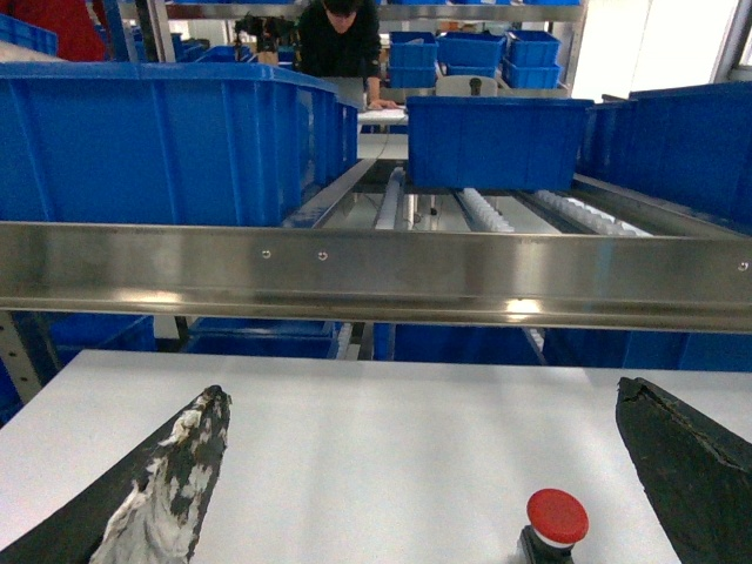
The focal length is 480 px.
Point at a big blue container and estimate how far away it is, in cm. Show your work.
Position in the image: (508, 143)
Edges: (409, 142), (579, 145)
Span in the image = sqrt((579 - 409)^2 + (145 - 142)^2) = 170 px
True span: about 31.7 cm
Depth = focal length * true span / span in the image = 480 * 31.7 / 170 = 89.5 cm
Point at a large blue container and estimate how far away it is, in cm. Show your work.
Position in the image: (207, 143)
Edges: (178, 65), (178, 223)
Span in the image = 223 - 65 = 158 px
True span: about 14.6 cm
Depth = focal length * true span / span in the image = 480 * 14.6 / 158 = 44.4 cm
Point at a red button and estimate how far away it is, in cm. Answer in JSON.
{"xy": [557, 516], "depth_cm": 30.6}
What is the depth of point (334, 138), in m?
0.855
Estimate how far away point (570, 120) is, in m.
0.874
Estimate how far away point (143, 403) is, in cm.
49.8
